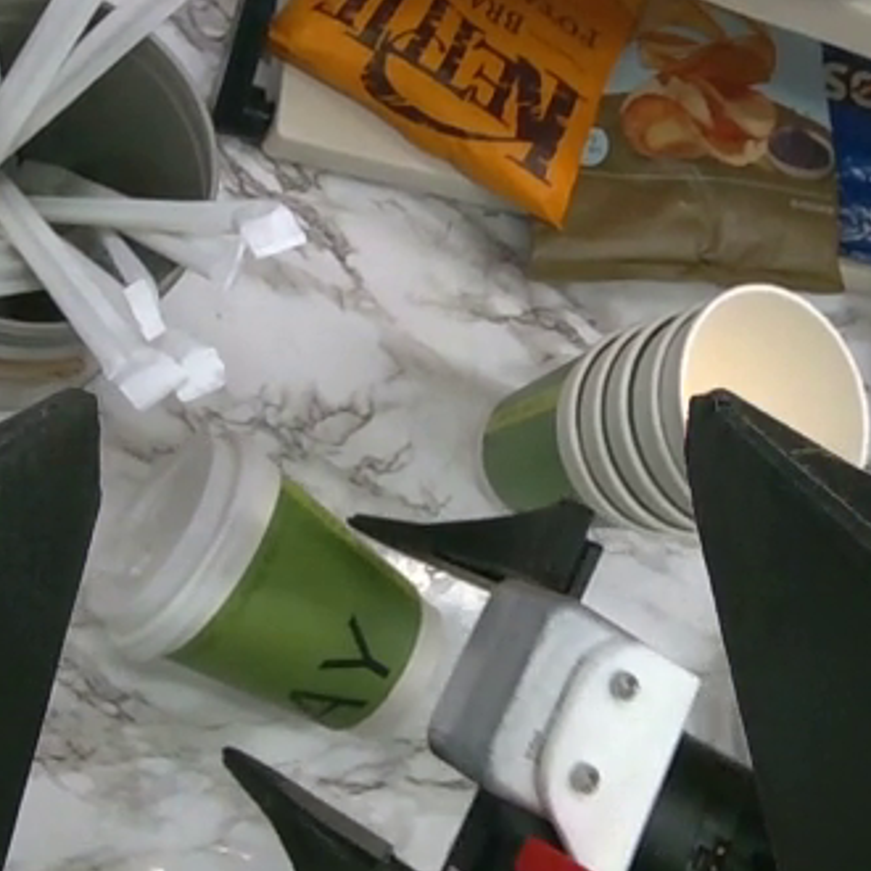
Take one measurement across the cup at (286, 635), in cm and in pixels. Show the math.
True size ~ 13.4 cm
Endpoints: (132, 498), (387, 724)
Size in pixels = sqrt((387 - 132)**2 + (724 - 498)**2) = 341 px
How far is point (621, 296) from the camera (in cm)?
57.0
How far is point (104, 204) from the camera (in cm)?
34.0
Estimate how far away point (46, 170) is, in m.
0.426
